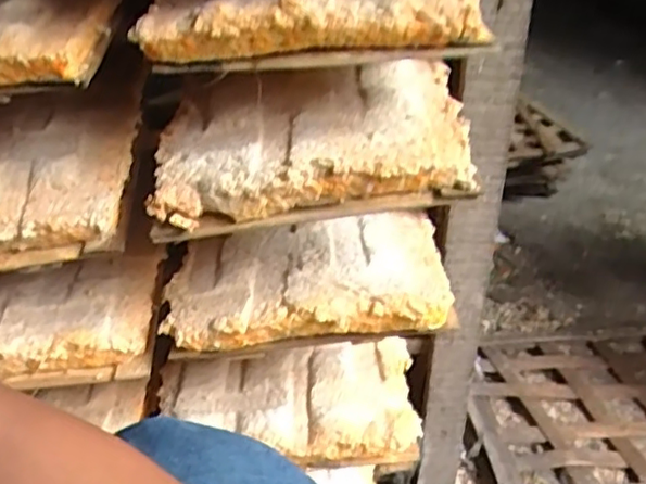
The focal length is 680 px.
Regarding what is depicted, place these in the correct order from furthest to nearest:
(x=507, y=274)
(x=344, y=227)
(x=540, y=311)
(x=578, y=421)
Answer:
(x=507, y=274) > (x=540, y=311) > (x=578, y=421) > (x=344, y=227)

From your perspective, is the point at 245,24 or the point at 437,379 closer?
the point at 245,24

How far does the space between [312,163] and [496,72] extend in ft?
0.726

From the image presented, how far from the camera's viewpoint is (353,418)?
1.945ft

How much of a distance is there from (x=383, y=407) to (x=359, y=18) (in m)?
0.347

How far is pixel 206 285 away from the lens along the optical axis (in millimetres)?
571

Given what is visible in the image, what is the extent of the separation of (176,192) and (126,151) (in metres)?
0.113

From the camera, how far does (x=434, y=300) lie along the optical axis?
20.81 inches

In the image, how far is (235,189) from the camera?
0.449 metres

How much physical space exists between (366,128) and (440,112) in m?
0.072

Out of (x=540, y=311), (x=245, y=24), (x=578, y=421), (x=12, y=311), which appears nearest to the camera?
(x=245, y=24)

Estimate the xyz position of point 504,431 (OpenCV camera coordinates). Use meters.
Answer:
(0.250, 0.261, 0.945)

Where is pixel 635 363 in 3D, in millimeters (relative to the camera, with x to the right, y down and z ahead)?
(507, 197, 1122)

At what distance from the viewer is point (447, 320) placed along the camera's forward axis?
21.17 inches

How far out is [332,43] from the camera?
42.7 cm

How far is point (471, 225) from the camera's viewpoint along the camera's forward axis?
2.155 ft

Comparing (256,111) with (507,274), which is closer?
(256,111)

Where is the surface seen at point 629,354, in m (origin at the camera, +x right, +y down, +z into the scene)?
(0.505, 0.185, 1.139)

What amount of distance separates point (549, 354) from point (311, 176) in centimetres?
79.8

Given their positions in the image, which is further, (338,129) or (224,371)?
(224,371)

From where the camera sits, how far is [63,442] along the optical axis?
0.269 metres

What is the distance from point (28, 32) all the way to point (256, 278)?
0.259 metres

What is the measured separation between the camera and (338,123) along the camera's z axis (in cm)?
49.5
